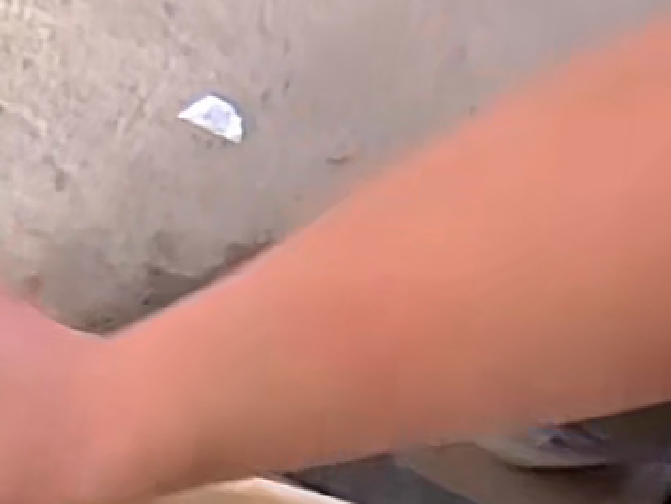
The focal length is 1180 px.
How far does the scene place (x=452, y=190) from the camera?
1.086 ft

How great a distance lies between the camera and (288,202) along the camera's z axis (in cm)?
133.0

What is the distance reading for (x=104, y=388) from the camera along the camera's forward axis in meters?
0.332

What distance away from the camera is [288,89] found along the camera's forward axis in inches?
53.57

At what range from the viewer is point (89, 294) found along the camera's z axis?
124.4cm

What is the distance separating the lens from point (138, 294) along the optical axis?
4.130 feet

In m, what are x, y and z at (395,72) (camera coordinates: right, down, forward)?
(0.065, -0.205, 1.388)

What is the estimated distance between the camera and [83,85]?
1.309m

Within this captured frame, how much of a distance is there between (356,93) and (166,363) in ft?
3.501

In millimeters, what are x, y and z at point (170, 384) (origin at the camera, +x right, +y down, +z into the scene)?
(-47, 37, 333)

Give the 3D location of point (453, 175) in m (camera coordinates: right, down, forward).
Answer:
(0.031, -0.021, 0.333)

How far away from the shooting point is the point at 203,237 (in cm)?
128.4

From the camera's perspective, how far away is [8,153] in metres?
1.280
